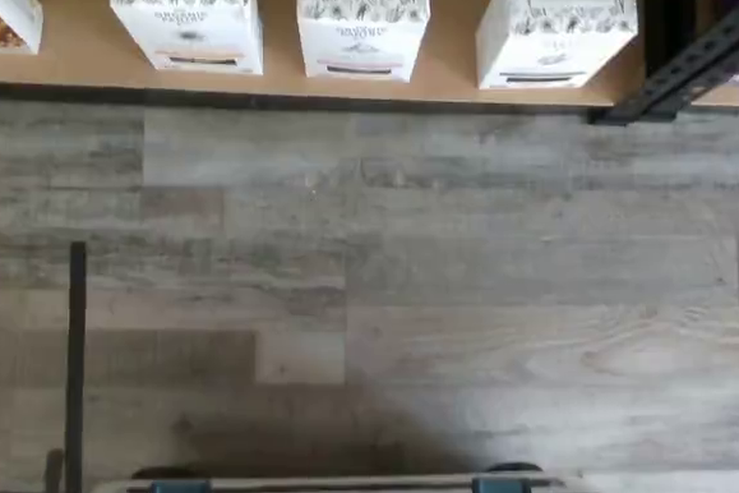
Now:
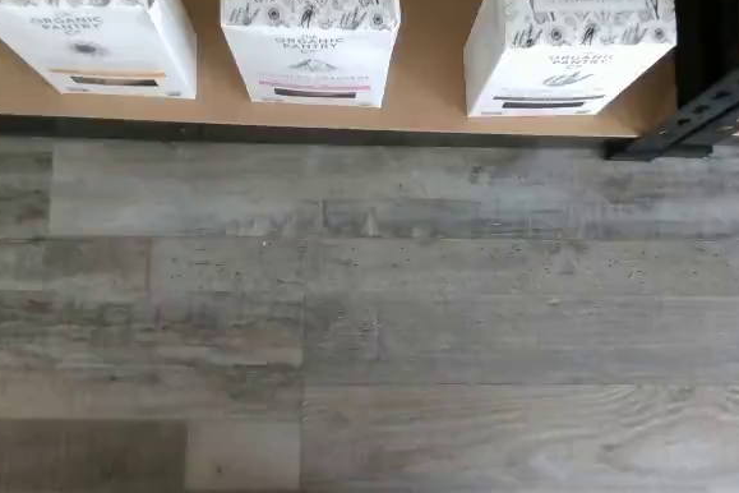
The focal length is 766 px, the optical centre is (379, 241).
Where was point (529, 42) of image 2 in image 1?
[527, 31]
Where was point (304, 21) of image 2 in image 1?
[359, 15]
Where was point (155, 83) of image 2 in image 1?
[234, 62]
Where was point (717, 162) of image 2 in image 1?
[680, 126]
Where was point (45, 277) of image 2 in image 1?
[141, 218]
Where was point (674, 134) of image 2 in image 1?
[642, 103]
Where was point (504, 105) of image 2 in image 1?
[508, 79]
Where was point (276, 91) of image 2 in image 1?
[328, 68]
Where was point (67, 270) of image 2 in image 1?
[158, 212]
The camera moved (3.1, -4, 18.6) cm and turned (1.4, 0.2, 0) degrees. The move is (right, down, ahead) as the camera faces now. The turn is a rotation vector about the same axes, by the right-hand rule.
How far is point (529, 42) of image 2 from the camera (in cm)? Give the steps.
Same point in image 1: (527, 31)
Lens distortion: small
With the camera's turn undone = (527, 31) rotated by (-1.4, -0.2, 0) degrees = (523, 51)
Parallax in y = 51 − 42 = 9 px, too small to triangulate
Depth by eye ≈ 53.3 cm
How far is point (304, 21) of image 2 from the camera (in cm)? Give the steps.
Same point in image 1: (359, 15)
Lens distortion: small
With the camera's turn undone = (359, 15) rotated by (-1.4, -0.2, 0) degrees = (356, 35)
Parallax in x = 356 − 304 = 52 px
Pixels from centre = 356 − 379 = -23 px
Depth = (focal length × move right − pixels from centre × move ahead) / parallax = (766 × 3.1 − (-23) × 18.6) / 52 = (2374.6 − (-427.8)) / 52 = 2802.4 / 52 = 53.9 cm
